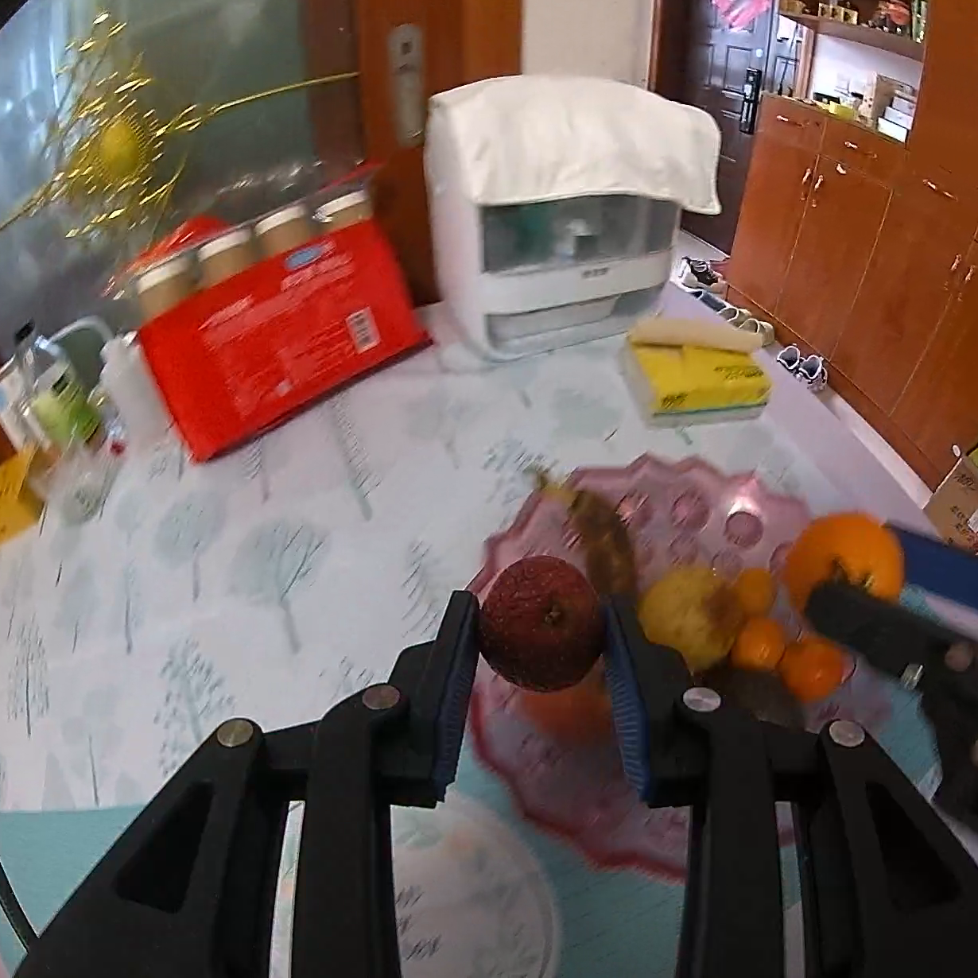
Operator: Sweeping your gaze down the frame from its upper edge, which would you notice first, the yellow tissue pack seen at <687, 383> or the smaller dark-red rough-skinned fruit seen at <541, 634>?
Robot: the yellow tissue pack
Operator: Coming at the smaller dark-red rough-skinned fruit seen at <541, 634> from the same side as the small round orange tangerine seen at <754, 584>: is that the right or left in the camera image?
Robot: right
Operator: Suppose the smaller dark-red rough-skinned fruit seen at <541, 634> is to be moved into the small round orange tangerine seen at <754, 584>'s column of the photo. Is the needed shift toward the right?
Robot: yes
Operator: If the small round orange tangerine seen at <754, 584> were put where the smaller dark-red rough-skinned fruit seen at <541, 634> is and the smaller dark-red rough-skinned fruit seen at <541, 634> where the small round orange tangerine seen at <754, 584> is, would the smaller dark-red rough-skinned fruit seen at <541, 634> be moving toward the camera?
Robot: no
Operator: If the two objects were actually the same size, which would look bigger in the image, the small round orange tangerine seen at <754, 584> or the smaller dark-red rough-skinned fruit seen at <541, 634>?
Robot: the smaller dark-red rough-skinned fruit
